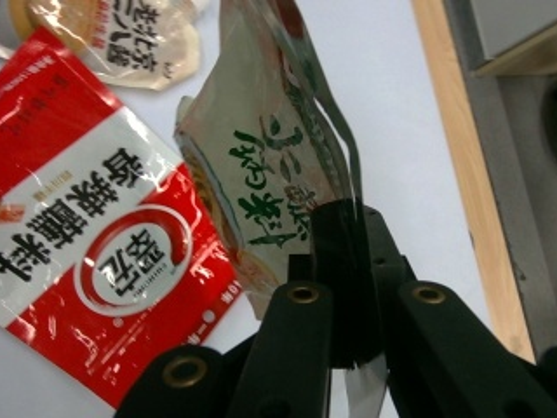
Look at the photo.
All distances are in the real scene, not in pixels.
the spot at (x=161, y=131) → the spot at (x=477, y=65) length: 1499 mm.
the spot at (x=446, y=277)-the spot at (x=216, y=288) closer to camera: The spot at (x=216, y=288).
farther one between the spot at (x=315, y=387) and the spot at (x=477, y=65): The spot at (x=477, y=65).
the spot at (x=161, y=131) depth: 302 mm.
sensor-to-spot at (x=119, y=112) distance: 287 mm.
